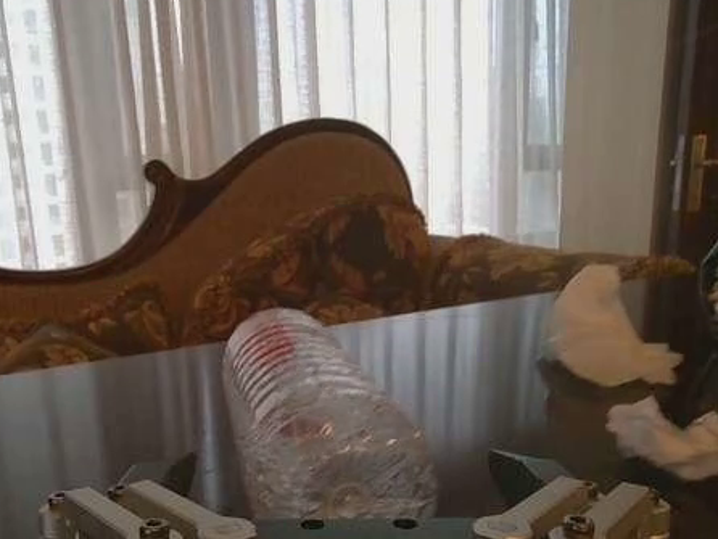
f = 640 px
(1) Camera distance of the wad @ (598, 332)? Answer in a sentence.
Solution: Along the camera's viewing axis, the wad @ (598, 332) is 0.416 meters out.
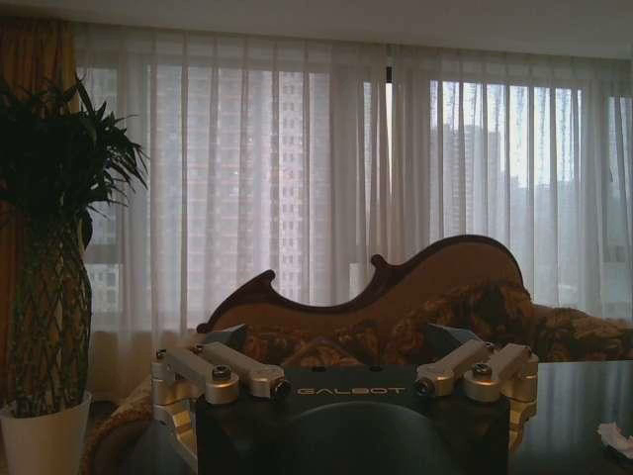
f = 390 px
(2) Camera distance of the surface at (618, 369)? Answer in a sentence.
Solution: Along the camera's viewing axis, the surface at (618, 369) is 0.735 meters out.
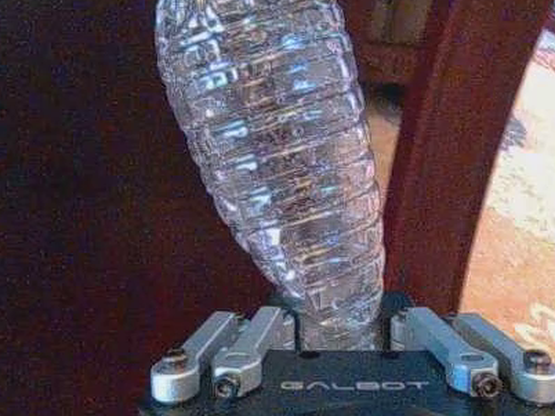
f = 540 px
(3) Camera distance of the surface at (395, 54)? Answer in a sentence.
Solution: Along the camera's viewing axis, the surface at (395, 54) is 1.070 meters out.
